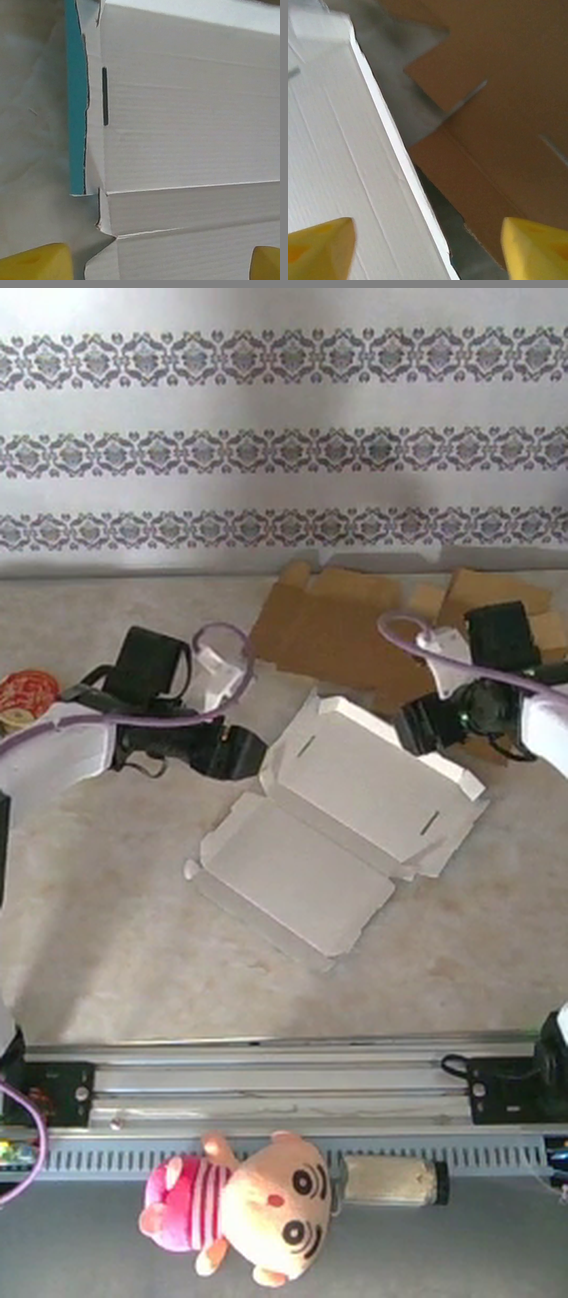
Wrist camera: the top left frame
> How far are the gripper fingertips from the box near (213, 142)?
~16.5 centimeters.
